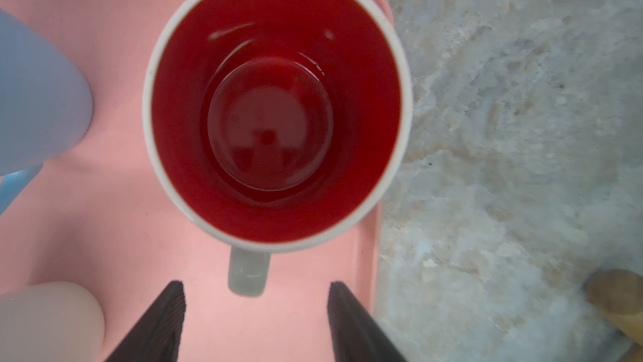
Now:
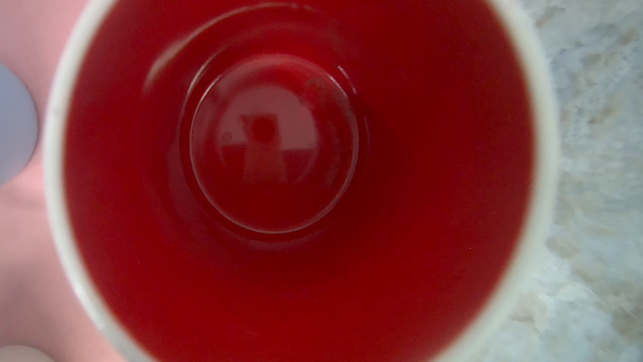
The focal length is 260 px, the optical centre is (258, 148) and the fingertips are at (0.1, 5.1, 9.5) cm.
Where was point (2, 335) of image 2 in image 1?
[53, 273]
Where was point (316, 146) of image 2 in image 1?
[301, 126]
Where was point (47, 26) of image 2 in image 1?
[104, 35]
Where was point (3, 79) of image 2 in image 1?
[75, 72]
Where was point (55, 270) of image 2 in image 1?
[99, 221]
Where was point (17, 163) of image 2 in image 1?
[76, 136]
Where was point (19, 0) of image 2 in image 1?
[84, 16]
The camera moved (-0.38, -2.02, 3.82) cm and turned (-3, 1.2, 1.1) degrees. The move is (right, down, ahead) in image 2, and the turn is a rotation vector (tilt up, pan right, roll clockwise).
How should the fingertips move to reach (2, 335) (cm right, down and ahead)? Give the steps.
Same point in image 1: (53, 273)
Lens distortion: small
With the camera's turn undone = (53, 273) rotated by (3, -1.2, -1.1) degrees = (51, 262)
Disparity in y = 262 - 335 = -73 px
Pixels from centre = 262 - 148 = 114 px
Depth = (focal length * move down - pixels from centre * move ahead) / disparity = (260 * (-2.02) - 114 * 3.82) / (-73) = (-525.2 - 435.48) / (-73) = -960.68 / (-73) = 13.2 cm
Right of the camera ~ -13.1 cm
Down from the camera ~ 8.9 cm
From the fingertips = (right, down, depth) - fingertips = (-13.1, 8.9, 13.2) - (0.1, 5.1, 9.5) = (-13.2, 3.8, 3.7) cm
If I closed now, would that point be between the fingertips? no
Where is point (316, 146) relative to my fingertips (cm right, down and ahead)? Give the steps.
Same point in image 1: (301, 126)
Lens distortion: small
With the camera's turn undone = (301, 126) rotated by (3, -1.2, -1.1) degrees = (295, 112)
Disparity in y = 112 - 146 = -34 px
Pixels from centre = 112 - 148 = -36 px
Depth = (focal length * move down - pixels from centre * move ahead) / disparity = (260 * (-2.02) - (-36) * 3.82) / (-34) = (-525.2 - (-137.52)) / (-34) = -387.68 / (-34) = 11.4 cm
Right of the camera = (x - centre x) * depth / focal length = (316 - 258) * 11.4 / 260 = 2.5 cm
Down from the camera = (y - centre y) * depth / focal length = (146 - 148) * 11.4 / 260 = -0.1 cm
From the fingertips = (right, down, depth) - fingertips = (2.5, -0.1, 11.4) - (0.1, 5.1, 9.5) = (2.4, -5.2, 1.9) cm
If I closed now, would that point be between the fingertips? no
